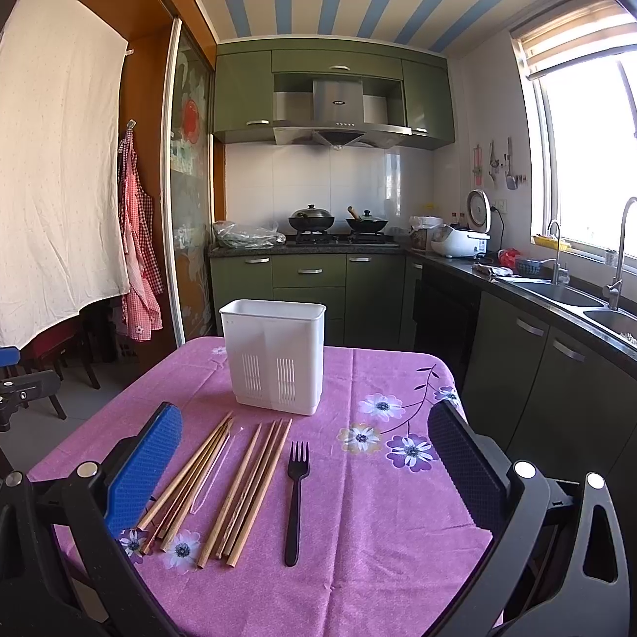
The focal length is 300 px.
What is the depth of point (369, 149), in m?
2.113
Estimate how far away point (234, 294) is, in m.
1.949
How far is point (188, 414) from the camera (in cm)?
44.2
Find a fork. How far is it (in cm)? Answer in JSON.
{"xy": [299, 454], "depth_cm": 36.5}
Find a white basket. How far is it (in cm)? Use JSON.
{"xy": [272, 339], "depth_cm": 40.4}
